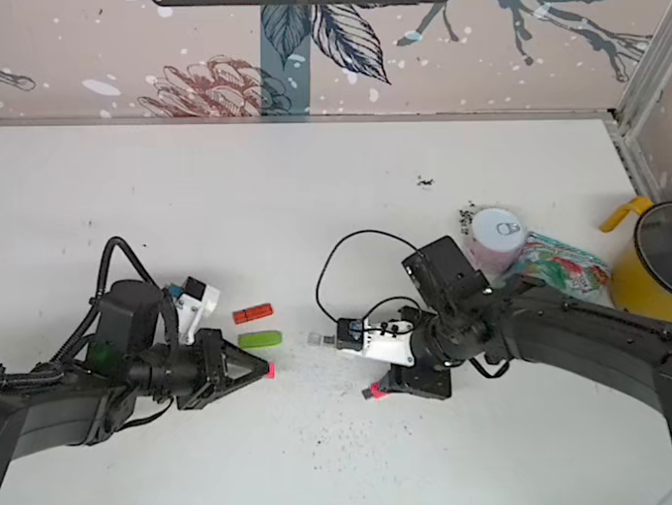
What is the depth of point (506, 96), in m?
1.253
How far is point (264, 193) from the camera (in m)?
1.158
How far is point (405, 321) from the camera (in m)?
0.842
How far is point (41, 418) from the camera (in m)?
0.566
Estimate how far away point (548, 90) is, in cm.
122.9
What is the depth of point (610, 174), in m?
1.176
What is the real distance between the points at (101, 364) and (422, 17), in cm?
74.8
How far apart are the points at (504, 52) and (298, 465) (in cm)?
74.4
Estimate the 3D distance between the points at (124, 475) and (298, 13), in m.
0.718
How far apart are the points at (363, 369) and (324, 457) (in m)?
0.129
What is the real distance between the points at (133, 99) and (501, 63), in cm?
64.2
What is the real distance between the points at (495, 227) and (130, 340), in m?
0.556
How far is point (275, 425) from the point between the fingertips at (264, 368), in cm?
8.8
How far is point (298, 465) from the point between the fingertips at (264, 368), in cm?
12.7
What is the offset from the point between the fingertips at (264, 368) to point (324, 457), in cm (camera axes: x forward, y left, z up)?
0.6, -7.4, -11.1
